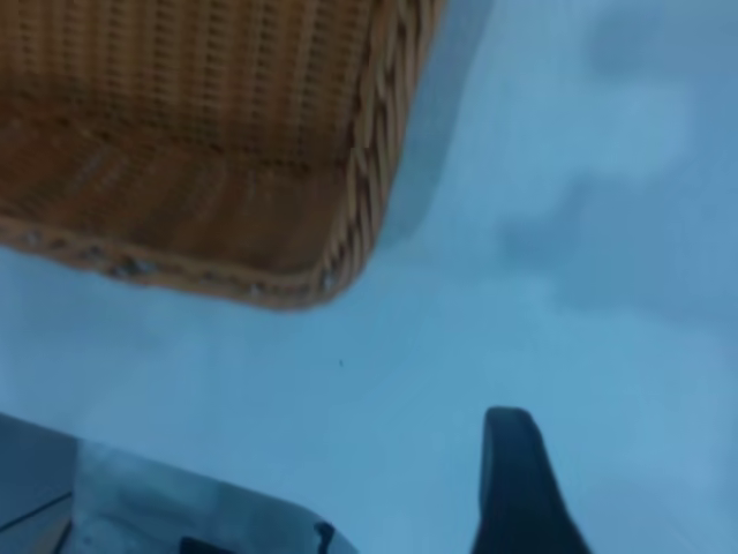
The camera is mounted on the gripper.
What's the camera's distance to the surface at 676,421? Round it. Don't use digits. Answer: Thirty-one centimetres.
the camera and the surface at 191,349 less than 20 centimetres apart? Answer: No.
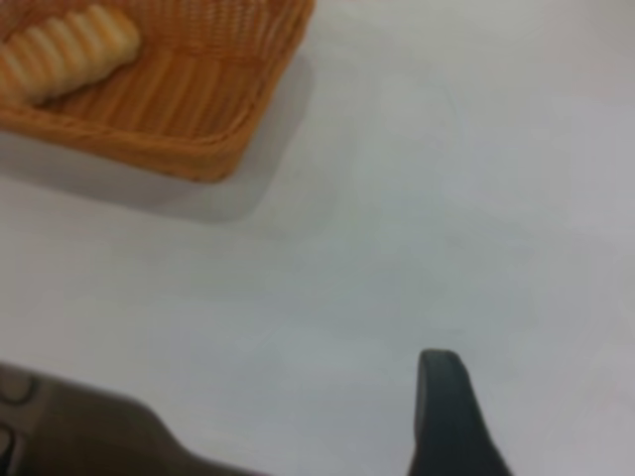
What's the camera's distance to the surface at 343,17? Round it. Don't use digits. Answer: Sixty centimetres.
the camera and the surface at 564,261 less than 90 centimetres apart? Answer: Yes.
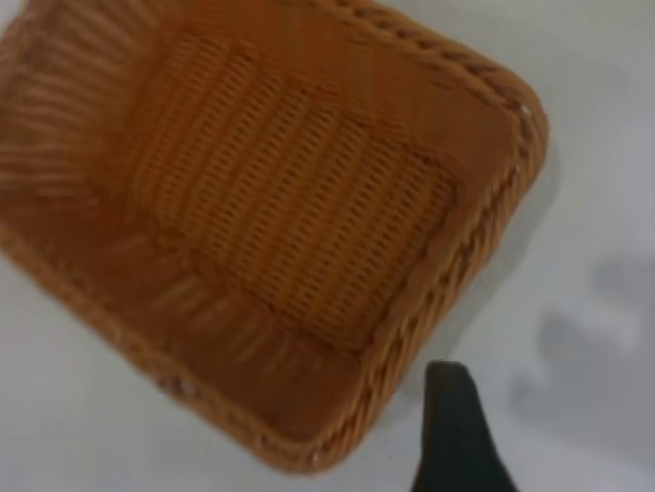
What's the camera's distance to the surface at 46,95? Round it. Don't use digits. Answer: Thirty-eight centimetres.
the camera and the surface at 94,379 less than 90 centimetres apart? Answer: Yes.
